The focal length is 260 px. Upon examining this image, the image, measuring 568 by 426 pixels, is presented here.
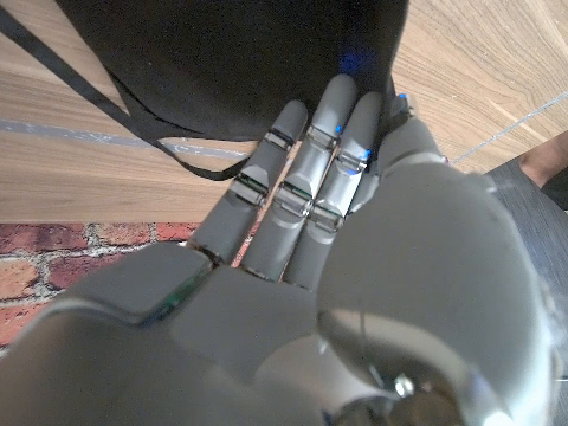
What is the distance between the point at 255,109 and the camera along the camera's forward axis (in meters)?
0.32

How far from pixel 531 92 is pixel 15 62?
69.0 cm

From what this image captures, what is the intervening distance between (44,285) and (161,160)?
308mm

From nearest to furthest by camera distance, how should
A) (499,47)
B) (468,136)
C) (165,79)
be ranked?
(165,79) < (499,47) < (468,136)

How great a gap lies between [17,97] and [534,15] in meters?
0.57

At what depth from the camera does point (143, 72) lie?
269 millimetres

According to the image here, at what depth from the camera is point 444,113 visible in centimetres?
42.7

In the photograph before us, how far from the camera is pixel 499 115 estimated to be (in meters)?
0.46

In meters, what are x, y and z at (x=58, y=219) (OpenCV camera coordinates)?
(-0.385, 0.012, 0.515)

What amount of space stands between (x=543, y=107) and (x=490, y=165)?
0.765 ft

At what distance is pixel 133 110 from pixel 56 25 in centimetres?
8.4

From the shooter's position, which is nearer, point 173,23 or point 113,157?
point 173,23

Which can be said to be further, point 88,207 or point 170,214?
point 170,214

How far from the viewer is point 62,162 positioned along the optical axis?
1.270 ft

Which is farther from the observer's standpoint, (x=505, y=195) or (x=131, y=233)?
(x=505, y=195)

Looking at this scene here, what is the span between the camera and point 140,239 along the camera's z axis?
587 millimetres

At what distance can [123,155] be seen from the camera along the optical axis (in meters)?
0.39

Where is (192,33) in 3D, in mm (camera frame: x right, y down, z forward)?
(-76, -141, 242)

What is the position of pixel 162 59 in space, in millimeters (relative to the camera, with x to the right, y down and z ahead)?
(-107, -127, 259)

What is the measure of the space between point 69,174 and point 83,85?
0.556ft

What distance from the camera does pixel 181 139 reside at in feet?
1.26

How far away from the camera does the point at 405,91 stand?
1.206 ft

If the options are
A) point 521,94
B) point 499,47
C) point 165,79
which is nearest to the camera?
point 165,79
